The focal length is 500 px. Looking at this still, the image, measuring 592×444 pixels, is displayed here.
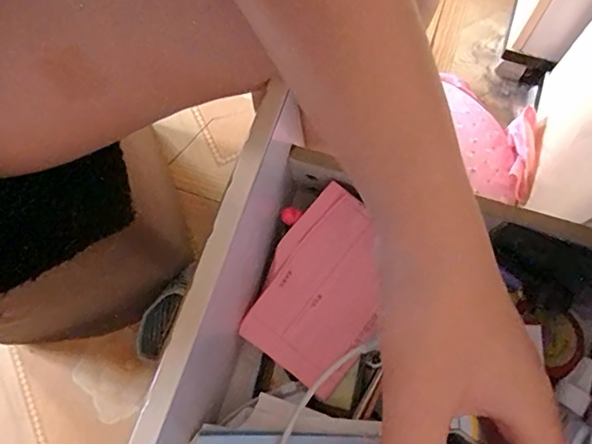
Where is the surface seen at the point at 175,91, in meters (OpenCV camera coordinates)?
(-0.092, -0.100, 0.384)

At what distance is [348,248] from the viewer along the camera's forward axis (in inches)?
16.82

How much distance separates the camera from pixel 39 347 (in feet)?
2.261

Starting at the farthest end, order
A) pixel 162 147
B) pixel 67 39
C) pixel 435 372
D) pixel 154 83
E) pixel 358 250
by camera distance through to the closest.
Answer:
1. pixel 162 147
2. pixel 358 250
3. pixel 154 83
4. pixel 67 39
5. pixel 435 372

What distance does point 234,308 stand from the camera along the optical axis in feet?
1.389

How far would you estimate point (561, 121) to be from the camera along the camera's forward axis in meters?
0.731

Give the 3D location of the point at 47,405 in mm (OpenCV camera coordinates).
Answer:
(-321, 237, 672)

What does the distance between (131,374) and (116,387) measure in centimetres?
2.3

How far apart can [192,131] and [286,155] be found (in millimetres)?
399

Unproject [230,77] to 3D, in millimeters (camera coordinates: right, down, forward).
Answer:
(-48, -105, 361)

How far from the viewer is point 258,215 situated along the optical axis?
1.389 ft

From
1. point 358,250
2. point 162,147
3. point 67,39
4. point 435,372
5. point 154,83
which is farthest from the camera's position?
point 162,147

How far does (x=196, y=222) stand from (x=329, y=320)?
1.209 ft

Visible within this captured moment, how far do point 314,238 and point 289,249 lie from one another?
2.3 cm

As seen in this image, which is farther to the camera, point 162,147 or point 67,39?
point 162,147

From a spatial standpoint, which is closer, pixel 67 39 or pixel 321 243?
pixel 67 39

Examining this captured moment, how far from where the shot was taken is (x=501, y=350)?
7.04 inches

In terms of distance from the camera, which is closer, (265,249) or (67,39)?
(67,39)

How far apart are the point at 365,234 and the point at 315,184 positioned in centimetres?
6.6

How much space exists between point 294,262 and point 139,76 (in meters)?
0.191

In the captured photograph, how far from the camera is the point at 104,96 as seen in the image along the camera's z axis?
378 millimetres

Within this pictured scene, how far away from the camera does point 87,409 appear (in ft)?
2.187

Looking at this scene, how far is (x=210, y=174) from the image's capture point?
756 millimetres
